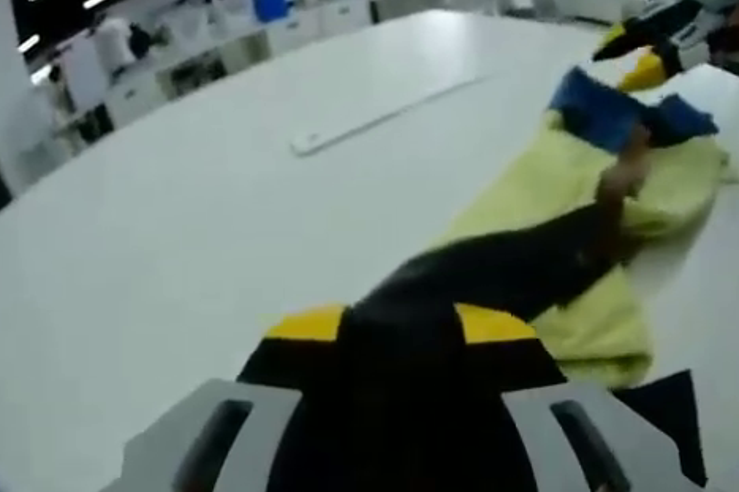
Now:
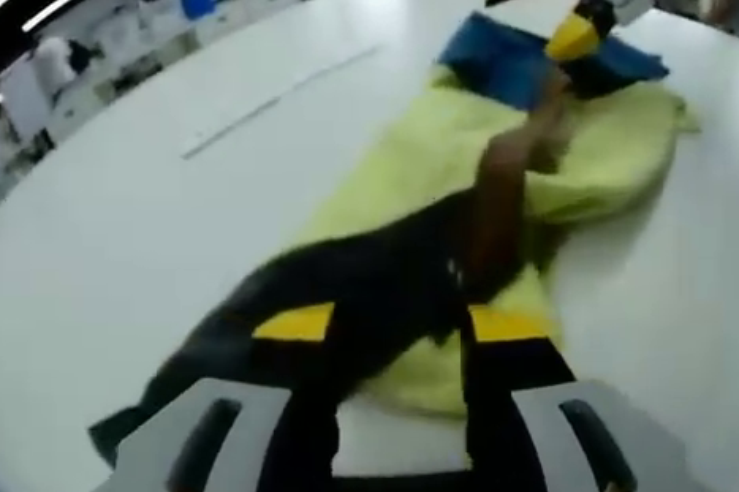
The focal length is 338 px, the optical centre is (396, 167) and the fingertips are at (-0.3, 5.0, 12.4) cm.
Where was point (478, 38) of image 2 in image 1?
[580, 90]
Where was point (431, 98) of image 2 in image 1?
[548, 137]
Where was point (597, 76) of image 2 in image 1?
[666, 131]
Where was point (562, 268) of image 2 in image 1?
[636, 272]
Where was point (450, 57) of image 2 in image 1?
[560, 104]
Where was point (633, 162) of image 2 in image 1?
[689, 198]
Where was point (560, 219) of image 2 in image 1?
[638, 233]
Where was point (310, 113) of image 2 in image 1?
[426, 135]
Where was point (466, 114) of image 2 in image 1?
[576, 152]
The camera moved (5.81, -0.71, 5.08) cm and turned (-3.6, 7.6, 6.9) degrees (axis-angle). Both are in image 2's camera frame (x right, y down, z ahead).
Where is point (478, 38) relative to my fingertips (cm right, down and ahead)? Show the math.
In image 1: (580, 90)
Lens distortion: too large to triangulate
Depth by eye ~ 22.6 cm
Right of the camera ~ 5.9 cm
Down from the camera ~ -9.3 cm
From the fingertips = (right, down, depth) - fingertips = (5.9, -9.3, 22.6) - (-0.3, 5.0, 12.4) = (6.2, -14.3, 10.2) cm
Between the fingers? no
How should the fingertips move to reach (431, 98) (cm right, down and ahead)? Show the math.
In image 1: (548, 137)
Lens distortion: too large to triangulate
Depth by eye ~ 20.1 cm
Right of the camera = (x - centre x) * depth / focal length = (431 - 396) * 20.1 / 338 = 2.1 cm
Down from the camera = (y - centre y) * depth / focal length = (98 - 167) * 20.1 / 338 = -4.1 cm
From the fingertips = (right, down, depth) - fingertips = (2.1, -4.1, 20.1) - (-0.3, 5.0, 12.4) = (2.4, -9.1, 7.7) cm
Between the fingers? no
